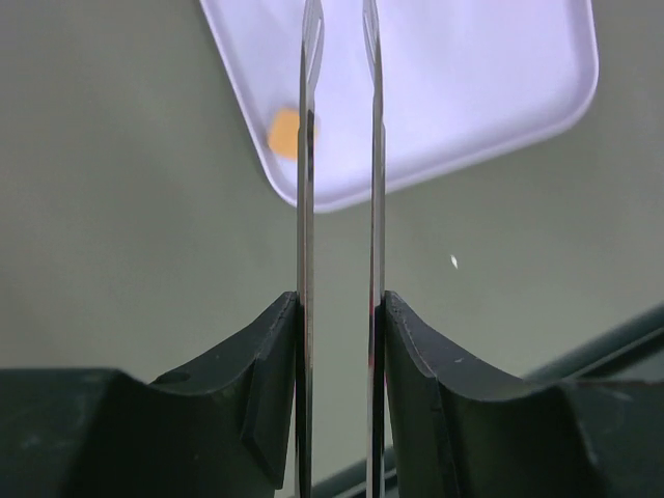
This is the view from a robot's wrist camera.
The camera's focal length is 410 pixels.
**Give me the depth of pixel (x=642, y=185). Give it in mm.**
291 millimeters.

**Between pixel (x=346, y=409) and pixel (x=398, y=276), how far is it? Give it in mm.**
117 millimeters.

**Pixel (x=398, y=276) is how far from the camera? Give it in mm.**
293 millimeters.

